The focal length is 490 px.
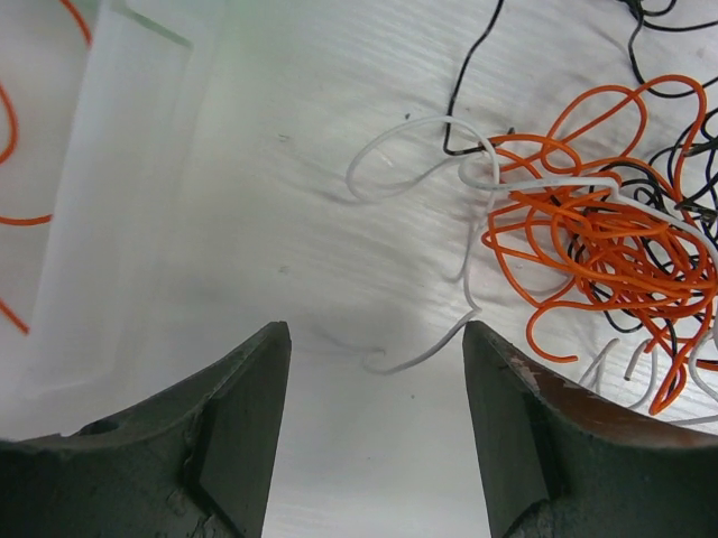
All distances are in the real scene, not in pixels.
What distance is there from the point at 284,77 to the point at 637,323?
0.538 ft

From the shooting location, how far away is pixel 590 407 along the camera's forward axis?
8.0 centimetres

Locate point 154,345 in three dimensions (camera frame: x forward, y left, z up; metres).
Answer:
(0.168, 0.069, -0.026)

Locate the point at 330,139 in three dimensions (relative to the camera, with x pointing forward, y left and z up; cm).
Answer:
(16.1, 0.9, 4.3)

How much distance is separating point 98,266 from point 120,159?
0.093 feet

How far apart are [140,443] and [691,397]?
226mm

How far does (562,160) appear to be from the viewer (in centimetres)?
17.1

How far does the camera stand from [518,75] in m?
0.164

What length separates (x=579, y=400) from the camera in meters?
0.083

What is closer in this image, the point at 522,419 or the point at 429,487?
the point at 522,419

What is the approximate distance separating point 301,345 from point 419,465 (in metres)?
0.070

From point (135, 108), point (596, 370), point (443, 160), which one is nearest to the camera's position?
point (135, 108)

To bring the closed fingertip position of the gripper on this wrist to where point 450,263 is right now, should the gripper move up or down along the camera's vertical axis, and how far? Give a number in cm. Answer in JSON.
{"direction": "up", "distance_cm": 2.1}

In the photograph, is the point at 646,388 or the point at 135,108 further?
the point at 646,388

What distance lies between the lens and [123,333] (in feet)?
0.542

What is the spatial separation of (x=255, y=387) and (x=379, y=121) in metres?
0.098

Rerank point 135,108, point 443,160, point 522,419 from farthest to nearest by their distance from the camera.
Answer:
1. point 443,160
2. point 135,108
3. point 522,419

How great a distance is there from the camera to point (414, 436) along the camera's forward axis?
189 mm

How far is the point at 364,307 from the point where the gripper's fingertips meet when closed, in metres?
0.026

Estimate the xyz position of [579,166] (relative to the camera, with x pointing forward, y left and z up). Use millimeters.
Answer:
(163, -76, 35)

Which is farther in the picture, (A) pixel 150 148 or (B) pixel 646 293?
(B) pixel 646 293

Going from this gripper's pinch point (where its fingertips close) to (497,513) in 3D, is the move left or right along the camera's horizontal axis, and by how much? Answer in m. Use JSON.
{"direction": "right", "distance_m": 0.026}

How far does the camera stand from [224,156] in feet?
0.517

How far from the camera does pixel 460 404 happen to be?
0.618ft

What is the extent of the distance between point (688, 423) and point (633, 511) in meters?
0.195

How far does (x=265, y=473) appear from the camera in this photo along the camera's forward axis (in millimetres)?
116

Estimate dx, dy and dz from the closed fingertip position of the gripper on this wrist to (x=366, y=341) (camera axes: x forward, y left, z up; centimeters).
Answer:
(2.8, 0.2, -0.7)
